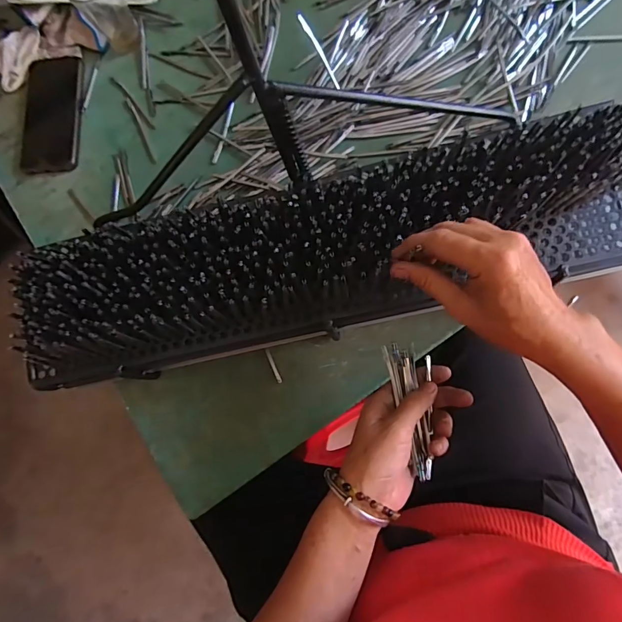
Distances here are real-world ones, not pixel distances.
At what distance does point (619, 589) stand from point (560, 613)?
0.136ft

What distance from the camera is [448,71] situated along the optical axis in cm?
48.4

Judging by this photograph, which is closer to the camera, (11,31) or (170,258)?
(170,258)

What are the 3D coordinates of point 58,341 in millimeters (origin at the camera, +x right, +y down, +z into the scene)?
(-223, 27, 366)

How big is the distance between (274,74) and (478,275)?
0.423 metres

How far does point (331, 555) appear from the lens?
298 mm

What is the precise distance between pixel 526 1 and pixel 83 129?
0.588 meters

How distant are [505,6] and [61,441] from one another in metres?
1.420

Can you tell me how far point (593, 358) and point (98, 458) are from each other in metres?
1.300

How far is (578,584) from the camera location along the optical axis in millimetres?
245

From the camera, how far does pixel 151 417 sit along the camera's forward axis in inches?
18.40

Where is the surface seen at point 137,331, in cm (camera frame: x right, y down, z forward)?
(-15.3, 1.9, 36.3)

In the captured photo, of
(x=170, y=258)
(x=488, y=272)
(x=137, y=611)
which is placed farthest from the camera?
(x=137, y=611)

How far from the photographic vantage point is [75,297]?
1.217 ft

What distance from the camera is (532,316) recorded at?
0.827ft

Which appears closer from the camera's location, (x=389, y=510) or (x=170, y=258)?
(x=389, y=510)

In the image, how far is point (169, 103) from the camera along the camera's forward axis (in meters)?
0.545

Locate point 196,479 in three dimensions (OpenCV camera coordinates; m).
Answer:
(-0.127, 0.189, 0.451)

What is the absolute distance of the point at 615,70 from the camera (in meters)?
0.456

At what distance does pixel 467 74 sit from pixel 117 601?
136.8cm

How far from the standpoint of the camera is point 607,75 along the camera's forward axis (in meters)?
0.457

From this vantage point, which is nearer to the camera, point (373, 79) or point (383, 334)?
point (383, 334)

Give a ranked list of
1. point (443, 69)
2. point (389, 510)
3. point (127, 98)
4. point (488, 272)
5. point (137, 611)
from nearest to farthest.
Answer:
point (488, 272), point (389, 510), point (443, 69), point (127, 98), point (137, 611)
